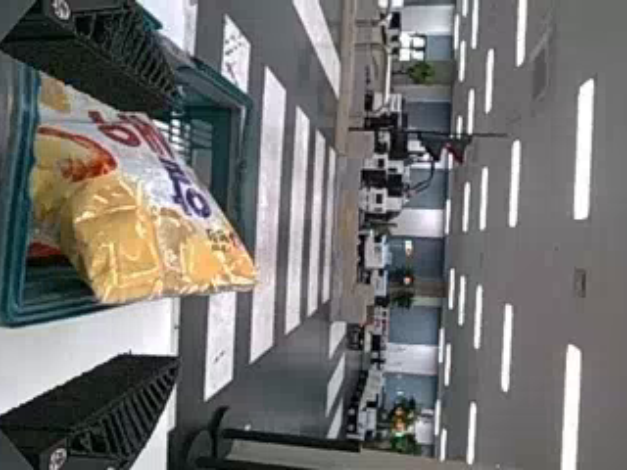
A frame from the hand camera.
Question: Quick one: how much further out is the spot at pixel (473, 261) than the spot at pixel (520, 169)?
Answer: The range offset of the spot at pixel (473, 261) beyond the spot at pixel (520, 169) is 10.6 ft.

Question: Ranking the bag at (159, 245) and the spot at pixel (530, 443) by distance from the camera, which comes out farther?
Answer: Of the bag at (159, 245) and the spot at pixel (530, 443), the more distant from the viewpoint is the spot at pixel (530, 443).

Question: the depth at the spot at pixel (567, 245)?
Answer: The spot at pixel (567, 245) lies at roughly 13.3 ft from the camera.

